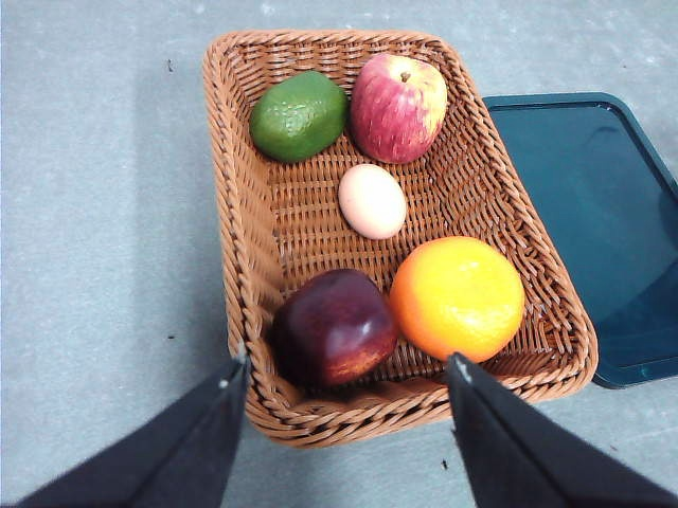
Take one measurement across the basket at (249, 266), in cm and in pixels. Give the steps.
Real size: about 19.8 cm
Edges: (223, 252), (523, 187)
Size in pixels = sqrt((523 - 223)^2 + (252 - 187)^2) = 307 px
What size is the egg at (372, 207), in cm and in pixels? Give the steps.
Real size: about 5.2 cm
Edges: (372, 164), (372, 239)
Size in pixels = 239 - 164 = 75 px
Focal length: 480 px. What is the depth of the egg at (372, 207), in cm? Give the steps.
Distance from the camera = focal length * real size / size in pixels = 480 * 5.2 / 75 = 33.3 cm
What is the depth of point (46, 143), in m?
0.364
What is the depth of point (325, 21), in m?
0.487
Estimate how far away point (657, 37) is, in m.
0.561
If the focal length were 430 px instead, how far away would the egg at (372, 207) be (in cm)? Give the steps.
Distance from the camera = focal length * real size / size in pixels = 430 * 5.2 / 75 = 29.8 cm
